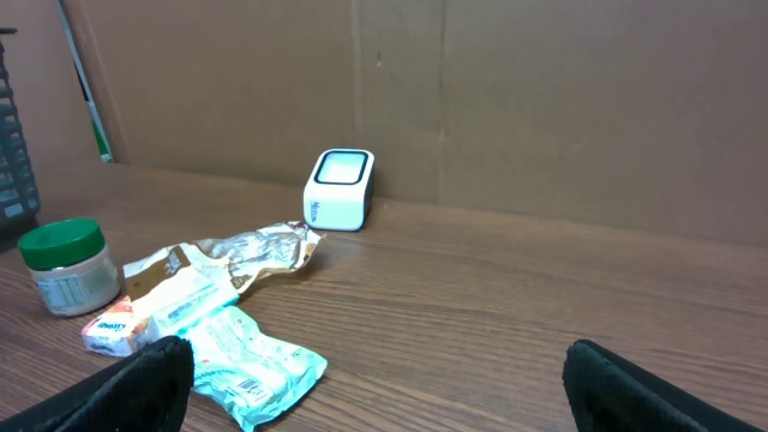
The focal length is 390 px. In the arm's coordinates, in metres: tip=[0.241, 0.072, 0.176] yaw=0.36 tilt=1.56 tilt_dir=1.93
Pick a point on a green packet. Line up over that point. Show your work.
Green packet: pixel (257, 371)
Spot straight below the gripper: below the picture
Offset right in the picture ≈ -0.098 m
Offset up in the picture ≈ 0.145 m
Picture right, in the arm's axes = (cos(yaw), sin(yaw)) = (cos(0.36), sin(0.36)) = (0.936, 0.352)
Picture up, in the arm's axes = (-sin(yaw), cos(yaw)) = (-0.352, 0.936)
Move = offset right · picture right + offset up · picture up = -0.098 · (0.936, 0.352) + 0.145 · (-0.352, 0.936) = (-0.143, 0.101) m
Target = tip + move = (0.241, 0.072) + (-0.143, 0.101) = (0.098, 0.173) m
Length of the move = √((-0.143)² + 0.101²) = 0.175 m
Lined up before moving (within 0.02 m)? 0.175 ≥ 0.02, so no
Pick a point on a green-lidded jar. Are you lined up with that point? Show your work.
Green-lidded jar: pixel (65, 252)
Spot straight below the gripper: below the picture
Offset right in the picture ≈ -0.310 m
Offset up in the picture ≈ 0.247 m
Picture right, in the arm's axes = (cos(yaw), sin(yaw)) = (cos(0.36), sin(0.36)) = (0.936, 0.352)
Picture up, in the arm's axes = (-sin(yaw), cos(yaw)) = (-0.352, 0.936)
Move = offset right · picture right + offset up · picture up = -0.310 · (0.936, 0.352) + 0.247 · (-0.352, 0.936) = (-0.377, 0.122) m
Target = tip + move = (0.241, 0.072) + (-0.377, 0.122) = (-0.136, 0.194) m
Length of the move = √((-0.377)² + 0.122²) = 0.396 m
Lined up (within 0.02 m)? 0.396 ≥ 0.02, so no
